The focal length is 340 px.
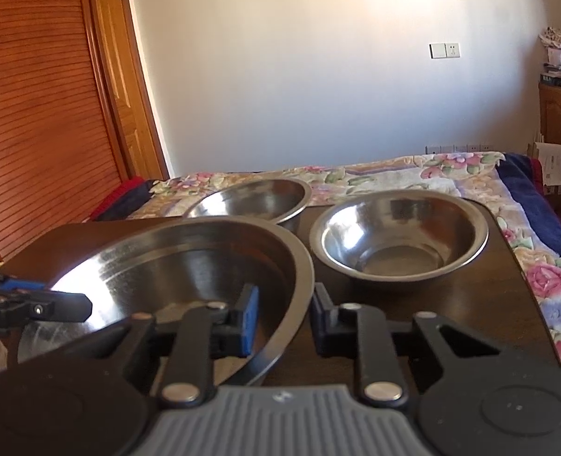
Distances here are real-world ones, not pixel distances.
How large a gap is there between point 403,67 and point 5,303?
1.912 meters

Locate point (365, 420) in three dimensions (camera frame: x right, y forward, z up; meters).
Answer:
(0.014, 0.051, -0.033)

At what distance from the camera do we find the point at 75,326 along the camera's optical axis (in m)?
0.152

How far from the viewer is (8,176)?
779 mm

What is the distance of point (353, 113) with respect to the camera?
1820 millimetres

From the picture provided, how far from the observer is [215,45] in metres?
1.849

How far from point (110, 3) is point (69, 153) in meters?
1.371

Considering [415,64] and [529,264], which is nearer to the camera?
[529,264]

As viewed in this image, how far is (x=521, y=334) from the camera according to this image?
0.159 m

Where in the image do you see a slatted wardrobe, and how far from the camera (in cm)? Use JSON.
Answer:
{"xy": [3, 91], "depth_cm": 72.3}

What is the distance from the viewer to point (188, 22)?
1.816 metres

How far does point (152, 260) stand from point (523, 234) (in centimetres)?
77.9

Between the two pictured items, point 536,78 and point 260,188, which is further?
point 536,78

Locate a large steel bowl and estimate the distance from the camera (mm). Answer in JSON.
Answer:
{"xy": [189, 268], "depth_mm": 192}

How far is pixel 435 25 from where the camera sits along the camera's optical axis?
1457mm

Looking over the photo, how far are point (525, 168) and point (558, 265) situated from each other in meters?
0.535

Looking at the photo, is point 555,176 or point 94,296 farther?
point 555,176

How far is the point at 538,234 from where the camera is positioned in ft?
2.096

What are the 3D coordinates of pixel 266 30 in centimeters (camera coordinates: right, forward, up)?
(-8.5, 173.1, 112.0)
